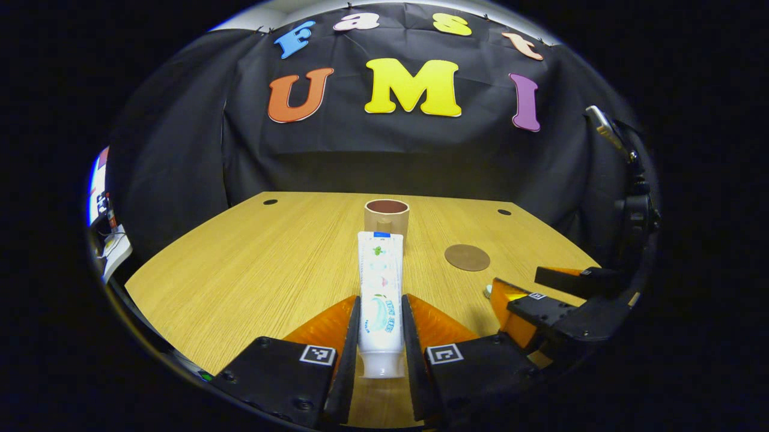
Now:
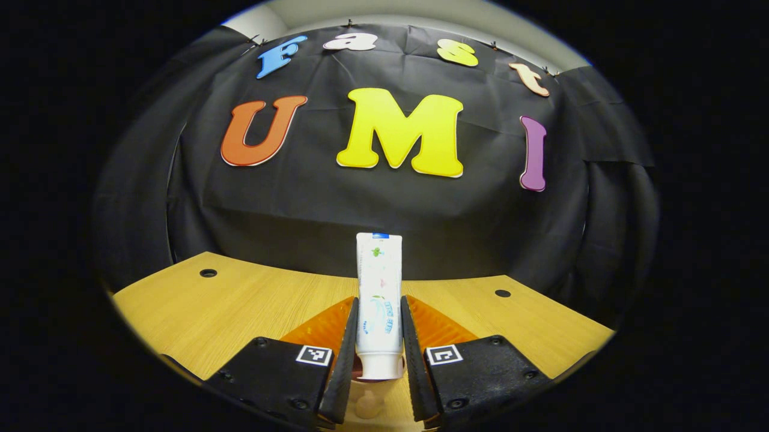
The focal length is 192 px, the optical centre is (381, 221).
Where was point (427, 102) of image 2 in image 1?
[428, 65]
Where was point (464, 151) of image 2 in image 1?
[462, 98]
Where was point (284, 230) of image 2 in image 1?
[330, 161]
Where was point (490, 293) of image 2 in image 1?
[490, 206]
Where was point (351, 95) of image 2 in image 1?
[368, 64]
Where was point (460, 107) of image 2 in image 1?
[456, 67]
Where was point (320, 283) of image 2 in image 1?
[357, 199]
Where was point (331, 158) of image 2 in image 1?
[361, 108]
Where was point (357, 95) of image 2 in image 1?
[373, 64]
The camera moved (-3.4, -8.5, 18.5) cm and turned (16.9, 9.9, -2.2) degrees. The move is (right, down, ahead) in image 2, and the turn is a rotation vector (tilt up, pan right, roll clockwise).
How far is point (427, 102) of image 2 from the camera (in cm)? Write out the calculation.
Match in image 1: (428, 65)
Lens distortion: too large to triangulate
Depth by eye ~ 44.2 cm
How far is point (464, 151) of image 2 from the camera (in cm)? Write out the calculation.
Match in image 1: (462, 98)
Lens distortion: too large to triangulate
Depth by eye ~ 45.5 cm
